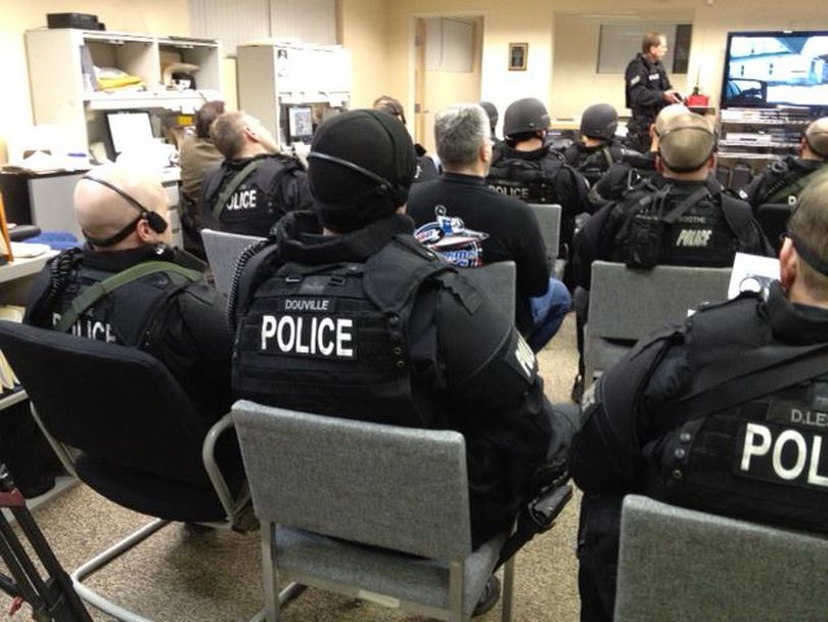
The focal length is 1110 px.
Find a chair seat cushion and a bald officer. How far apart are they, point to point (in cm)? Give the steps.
Chair seat cushion: pixel (383, 567), depth ≈ 225.0 cm
Bald officer: pixel (143, 294), depth ≈ 247.2 cm
Offset in the image plane ≈ 77.4 cm
Depth offset = 247.2 - 225.0 = 22.2 cm
Distance = √(offset in the image plane² + depth offset²) = √(77.4² + 22.2²) = 80.5 cm
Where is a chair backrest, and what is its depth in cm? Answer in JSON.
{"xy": [358, 479], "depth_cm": 212.2}
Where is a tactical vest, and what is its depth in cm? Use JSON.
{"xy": [334, 336], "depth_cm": 213.8}
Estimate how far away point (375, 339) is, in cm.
211.6
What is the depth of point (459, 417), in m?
2.286
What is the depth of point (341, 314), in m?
2.137
